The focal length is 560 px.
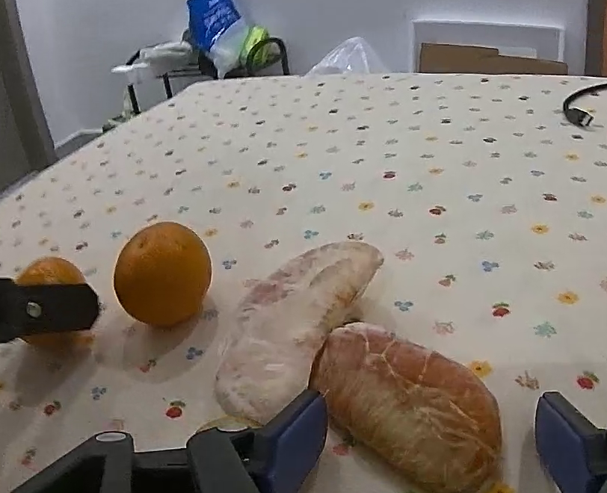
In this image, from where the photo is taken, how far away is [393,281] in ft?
0.743

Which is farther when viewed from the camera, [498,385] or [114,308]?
[114,308]

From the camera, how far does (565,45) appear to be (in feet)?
4.570

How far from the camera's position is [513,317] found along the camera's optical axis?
193 millimetres

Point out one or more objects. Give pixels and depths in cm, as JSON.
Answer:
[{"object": "peeled segment", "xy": [414, 408], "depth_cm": 15.1}]

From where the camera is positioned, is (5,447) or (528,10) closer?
(5,447)

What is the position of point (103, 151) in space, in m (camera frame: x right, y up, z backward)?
(-0.168, 0.078, -0.438)

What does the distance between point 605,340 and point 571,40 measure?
1500mm

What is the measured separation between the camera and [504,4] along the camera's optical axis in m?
1.432

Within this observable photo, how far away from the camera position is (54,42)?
246.0 centimetres

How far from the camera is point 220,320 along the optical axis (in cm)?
22.8

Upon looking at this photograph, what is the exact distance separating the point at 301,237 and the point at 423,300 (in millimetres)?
77

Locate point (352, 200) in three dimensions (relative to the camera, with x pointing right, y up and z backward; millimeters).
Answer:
(25, 24, -289)

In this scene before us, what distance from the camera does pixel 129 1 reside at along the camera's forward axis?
210.7 centimetres

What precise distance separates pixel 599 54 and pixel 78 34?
2.195 metres

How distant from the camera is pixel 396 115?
38.3 cm

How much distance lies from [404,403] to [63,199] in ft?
1.002

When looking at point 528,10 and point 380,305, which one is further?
point 528,10
